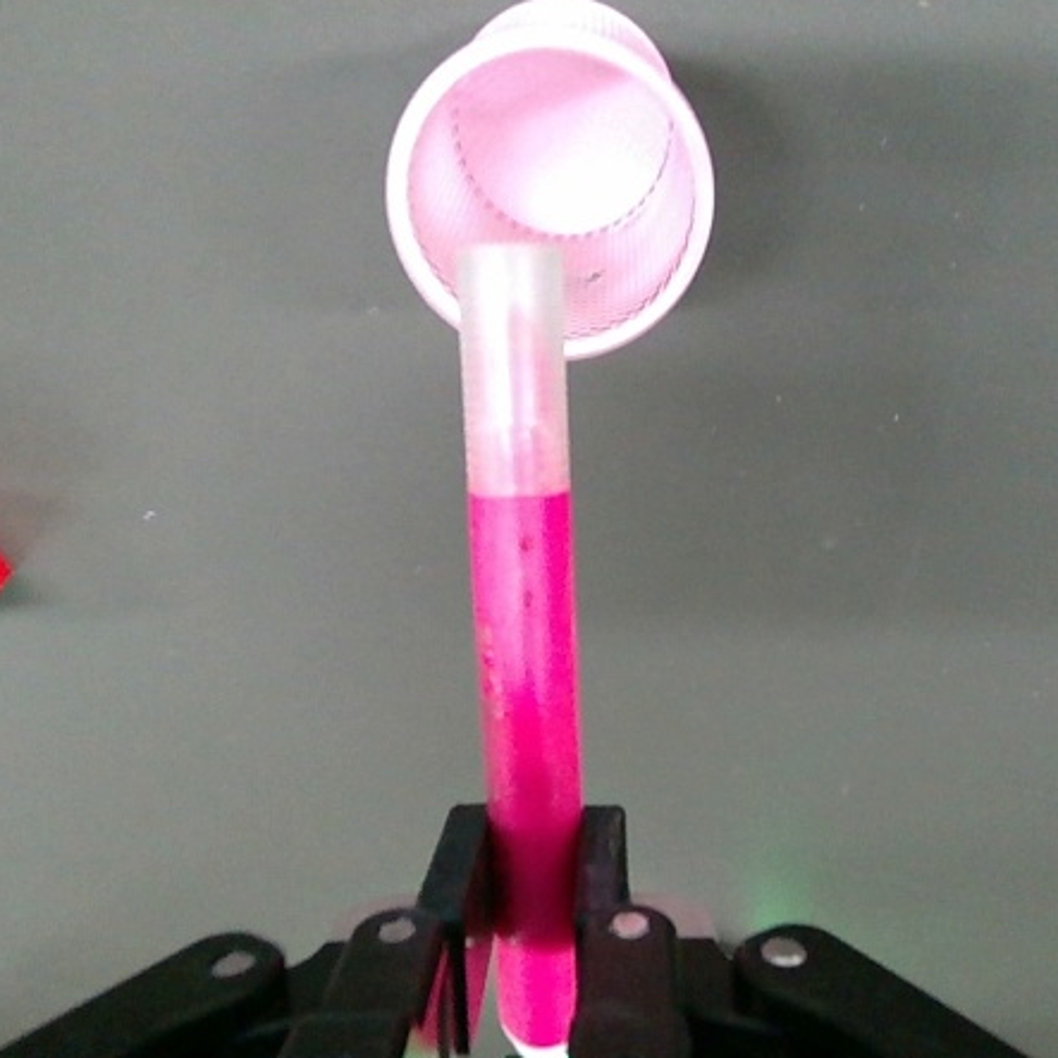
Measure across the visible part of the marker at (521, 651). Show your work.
Actual size ≈ 1.6 cm
Endpoints: (478, 654), (578, 649)
Size in the image = √((578 - 478)² + (654 - 649)²) = 100 px
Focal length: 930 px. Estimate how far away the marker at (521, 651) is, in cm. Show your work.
Depth = focal length · actual size / size in the image = 930 · 1.6 / 100 = 14.9 cm
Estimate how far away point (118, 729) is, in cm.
52.6
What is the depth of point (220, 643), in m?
0.485
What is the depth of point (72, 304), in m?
0.373
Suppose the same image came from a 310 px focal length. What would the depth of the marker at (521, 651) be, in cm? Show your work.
Depth = focal length · actual size / size in the image = 310 · 1.6 / 100 = 5.0 cm
